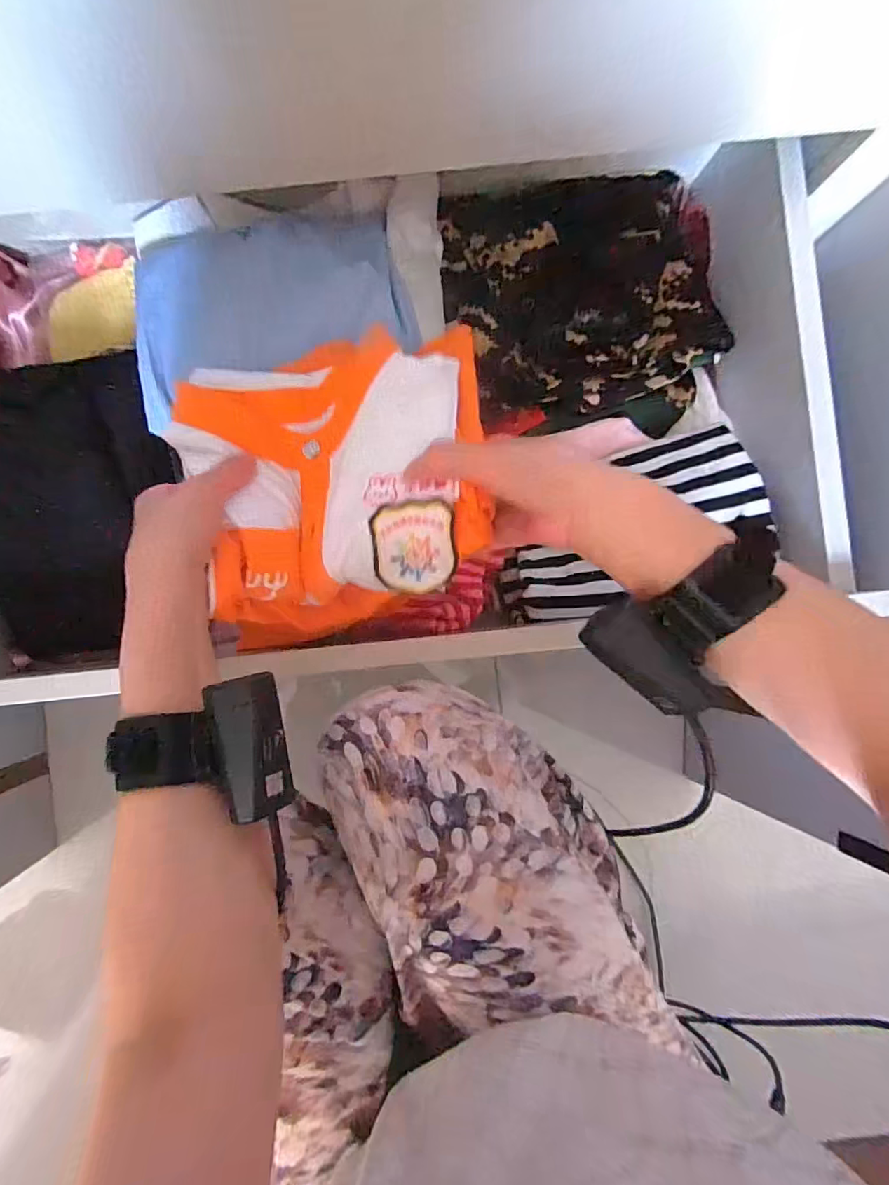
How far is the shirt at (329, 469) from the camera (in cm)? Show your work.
Edge pixels: (166, 440), (475, 369)
Real span ≈ 21.0 cm
Span in the image = √((475 - 166)² + (440 - 369)²) = 317 px
Focal length ≈ 520 px
Depth = focal length · real span / span in the image = 520 · 21.0 / 317 = 34.4 cm
